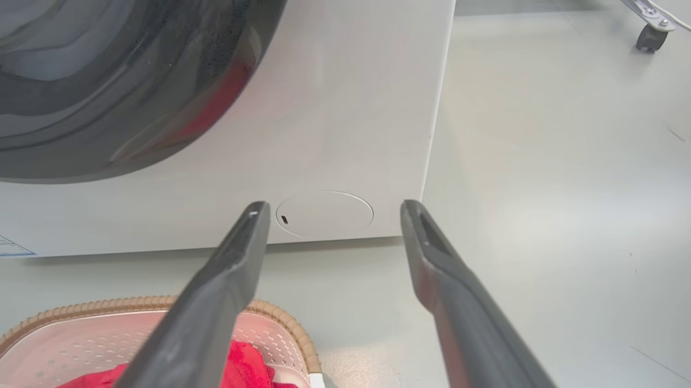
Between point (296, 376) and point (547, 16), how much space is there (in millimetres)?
859

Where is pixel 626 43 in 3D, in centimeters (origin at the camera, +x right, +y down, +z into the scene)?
(55.0, -29.6, 63.1)

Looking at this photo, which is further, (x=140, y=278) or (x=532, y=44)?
(x=532, y=44)

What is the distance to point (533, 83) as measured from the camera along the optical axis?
1.942ft

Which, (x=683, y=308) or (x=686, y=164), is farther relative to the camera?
(x=686, y=164)

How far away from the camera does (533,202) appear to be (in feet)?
1.46

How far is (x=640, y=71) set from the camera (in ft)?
1.89

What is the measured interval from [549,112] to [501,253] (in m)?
0.29

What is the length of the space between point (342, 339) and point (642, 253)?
1.217ft

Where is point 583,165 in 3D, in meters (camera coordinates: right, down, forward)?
(0.342, -0.041, 0.469)

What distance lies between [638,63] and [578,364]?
1.887 ft

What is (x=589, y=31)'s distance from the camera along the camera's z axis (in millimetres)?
672

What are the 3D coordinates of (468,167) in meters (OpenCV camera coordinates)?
(0.186, -0.040, 0.500)

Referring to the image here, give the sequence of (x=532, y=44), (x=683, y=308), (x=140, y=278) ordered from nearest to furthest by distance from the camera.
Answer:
1. (x=683, y=308)
2. (x=140, y=278)
3. (x=532, y=44)

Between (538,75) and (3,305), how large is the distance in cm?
93.7

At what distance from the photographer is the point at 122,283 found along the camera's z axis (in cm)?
43.9

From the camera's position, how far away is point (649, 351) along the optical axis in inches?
12.52

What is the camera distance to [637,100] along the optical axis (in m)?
0.53

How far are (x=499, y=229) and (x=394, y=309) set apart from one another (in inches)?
6.86

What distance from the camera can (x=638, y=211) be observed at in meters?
0.41

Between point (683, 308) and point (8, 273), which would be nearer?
point (683, 308)

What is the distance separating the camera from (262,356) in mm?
299

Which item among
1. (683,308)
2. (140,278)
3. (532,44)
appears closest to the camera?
(683,308)
